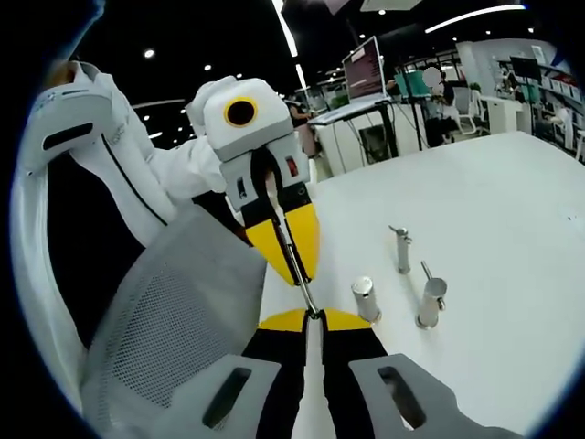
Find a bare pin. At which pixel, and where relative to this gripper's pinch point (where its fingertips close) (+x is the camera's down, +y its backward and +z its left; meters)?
[366,298], offset (0.002, -0.027, -0.049)

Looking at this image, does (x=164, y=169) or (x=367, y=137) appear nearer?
(x=164, y=169)

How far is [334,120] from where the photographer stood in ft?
1.79

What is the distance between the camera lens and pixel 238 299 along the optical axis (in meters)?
0.26

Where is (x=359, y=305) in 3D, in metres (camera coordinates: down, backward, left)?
(0.075, -0.164, -0.051)

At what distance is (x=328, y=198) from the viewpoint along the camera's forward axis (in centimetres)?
45.9

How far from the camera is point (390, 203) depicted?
0.35 m

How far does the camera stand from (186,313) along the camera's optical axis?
19.5cm

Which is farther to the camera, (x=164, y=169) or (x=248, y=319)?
(x=164, y=169)

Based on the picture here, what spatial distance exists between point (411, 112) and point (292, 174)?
2.04 meters

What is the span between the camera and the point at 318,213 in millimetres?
416

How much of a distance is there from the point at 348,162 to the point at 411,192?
183.4 cm

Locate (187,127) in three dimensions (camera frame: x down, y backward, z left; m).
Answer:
(-2.474, -3.873, 3.002)

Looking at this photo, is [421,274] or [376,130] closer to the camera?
[421,274]

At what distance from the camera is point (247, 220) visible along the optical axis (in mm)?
135

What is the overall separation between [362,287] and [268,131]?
158mm

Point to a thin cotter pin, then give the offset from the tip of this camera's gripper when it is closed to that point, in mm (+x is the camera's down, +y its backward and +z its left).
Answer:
(297, 267), offset (-35, 9, 8)

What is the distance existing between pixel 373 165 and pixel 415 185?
18.6 centimetres

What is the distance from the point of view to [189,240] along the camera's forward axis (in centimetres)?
25.6
